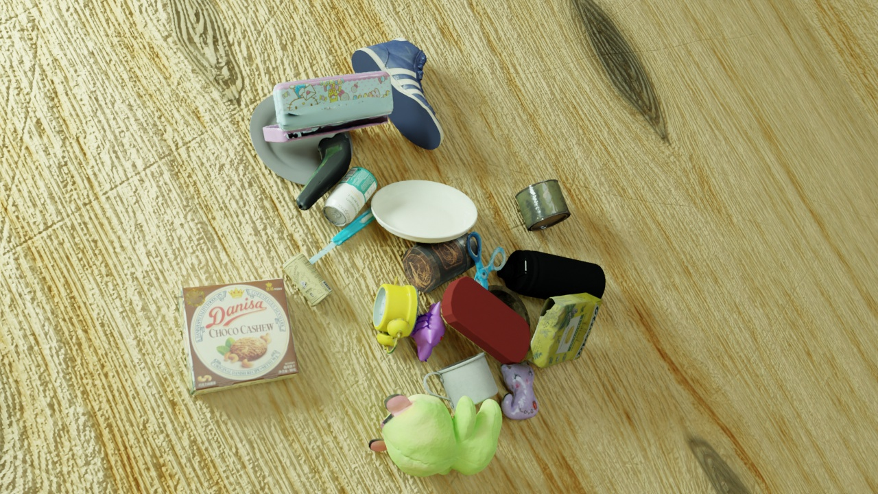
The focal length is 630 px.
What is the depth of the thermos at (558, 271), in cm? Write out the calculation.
Edge pixels: (497, 271), (604, 292)
Physical span across the view ≈ 20.3 cm
Span in the image = √((604 - 497)² + (292 - 271)²) = 109 px
Depth = focal length × physical span / span in the image = 630 × 20.3 / 109 = 117.3 cm
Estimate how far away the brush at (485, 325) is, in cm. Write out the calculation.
Edge pixels: (445, 290), (527, 352)
Physical span across the view ≈ 16.6 cm
Span in the image = √((527 - 445)² + (352 - 290)²) = 103 px
Depth = focal length × physical span / span in the image = 630 × 16.6 / 103 = 101.5 cm
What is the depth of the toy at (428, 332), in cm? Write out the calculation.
Edge pixels: (438, 302), (422, 361)
Physical span across the view ≈ 9.8 cm
Span in the image = √((438 - 422)² + (361 - 302)²) = 61 px
Depth = focal length × physical span / span in the image = 630 × 9.8 / 61 = 101.2 cm
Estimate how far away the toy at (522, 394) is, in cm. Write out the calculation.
Edge pixels: (515, 363), (521, 420)
Physical span across the view ≈ 9.8 cm
Span in the image = √((521 - 515)² + (420 - 363)²) = 57 px
Depth = focal length × physical span / span in the image = 630 × 9.8 / 57 = 108.3 cm
